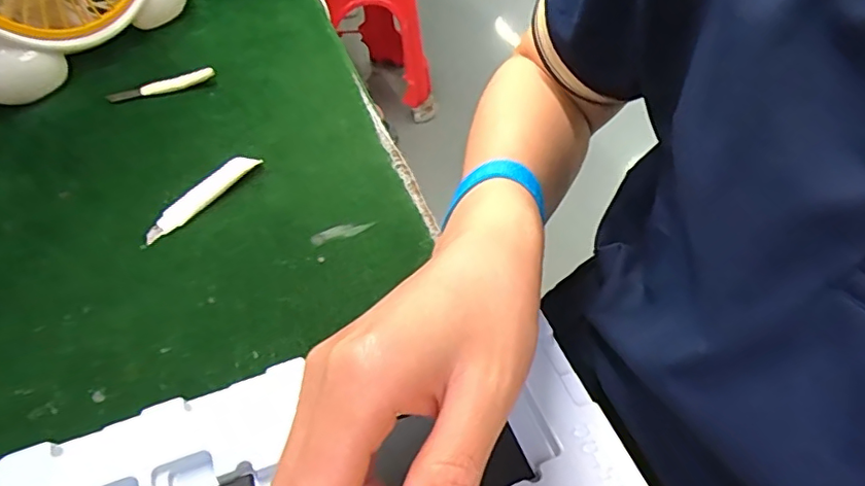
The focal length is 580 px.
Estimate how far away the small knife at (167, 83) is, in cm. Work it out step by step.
Edges: (110, 101), (215, 72)
Actual span parallel to the image plane: about 9.1 cm
Span in the image = sqrt((215 - 110)^2 + (101 - 72)^2) = 109 px
Distance = focal length * actual span / span in the image = 580 * 9.1 / 109 = 48.4 cm
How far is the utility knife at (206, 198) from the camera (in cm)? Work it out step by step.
Edges: (145, 244), (255, 158)
Actual span parallel to the image plane: about 9.6 cm
Span in the image = sqrt((255 - 145)^2 + (244 - 158)^2) = 140 px
Distance = focal length * actual span / span in the image = 580 * 9.6 / 140 = 39.8 cm
